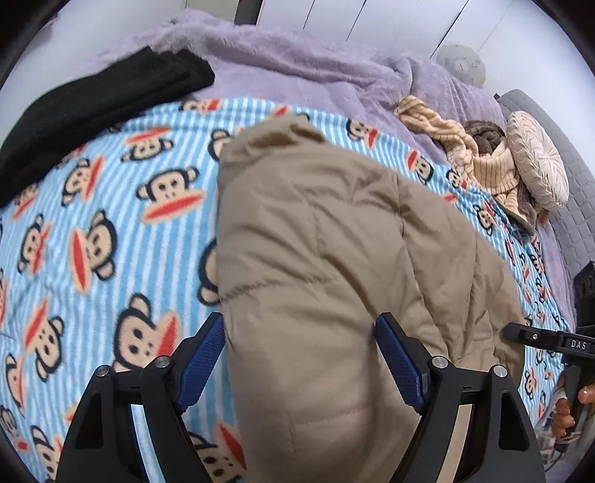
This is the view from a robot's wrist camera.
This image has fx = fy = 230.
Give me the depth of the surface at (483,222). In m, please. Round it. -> Roughly 0.41m.
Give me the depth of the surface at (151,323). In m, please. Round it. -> Roughly 0.16m.
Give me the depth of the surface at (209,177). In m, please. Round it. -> Roughly 0.24m.
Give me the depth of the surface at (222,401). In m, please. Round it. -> Roughly 0.15m.
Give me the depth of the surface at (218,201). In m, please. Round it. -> Roughly 0.23m.
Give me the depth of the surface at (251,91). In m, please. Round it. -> Roughly 0.36m.
